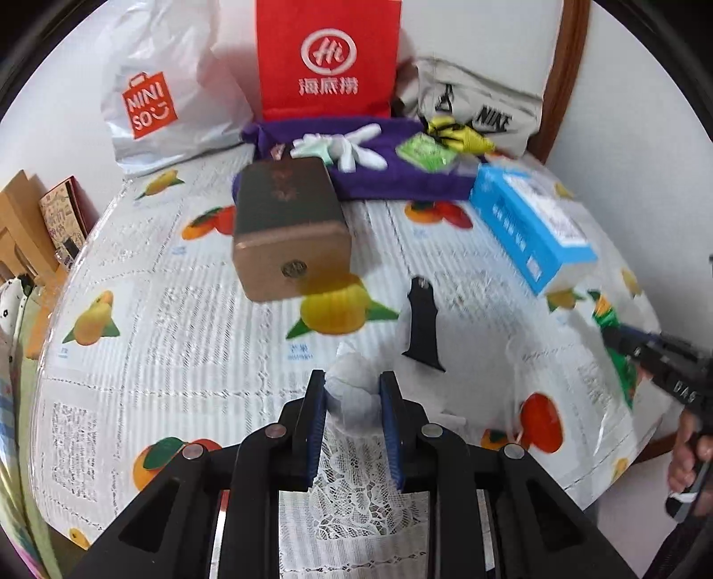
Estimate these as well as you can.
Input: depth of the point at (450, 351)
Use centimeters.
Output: About 19.5 centimetres.
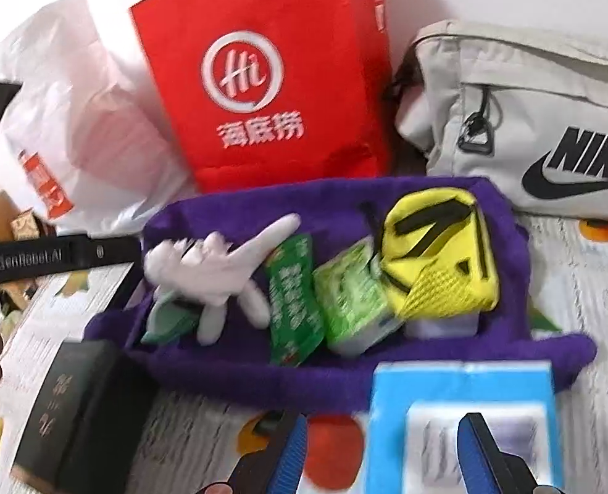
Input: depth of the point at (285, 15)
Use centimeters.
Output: About 29.0 centimetres.
